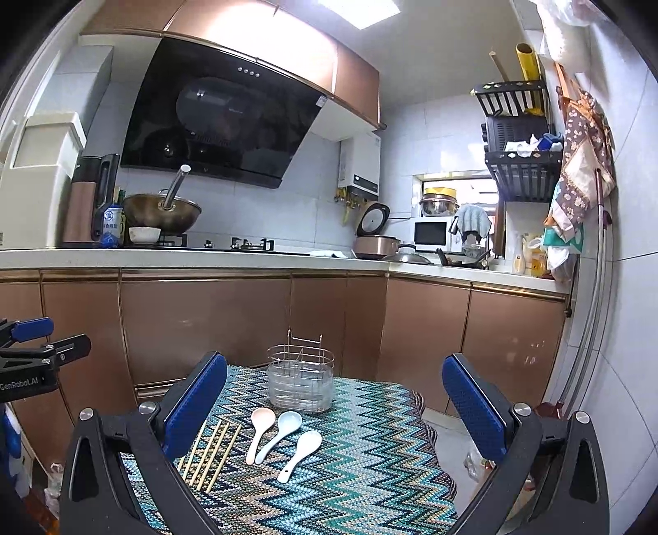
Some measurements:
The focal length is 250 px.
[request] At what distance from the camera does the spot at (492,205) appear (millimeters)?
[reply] 1395 mm
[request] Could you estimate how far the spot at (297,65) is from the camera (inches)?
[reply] 35.0 in
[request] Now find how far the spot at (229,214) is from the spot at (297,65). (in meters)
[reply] 0.850 m
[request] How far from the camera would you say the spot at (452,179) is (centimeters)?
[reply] 161.0 cm
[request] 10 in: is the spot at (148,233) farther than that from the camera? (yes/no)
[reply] yes
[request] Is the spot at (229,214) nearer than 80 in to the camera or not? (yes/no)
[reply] yes
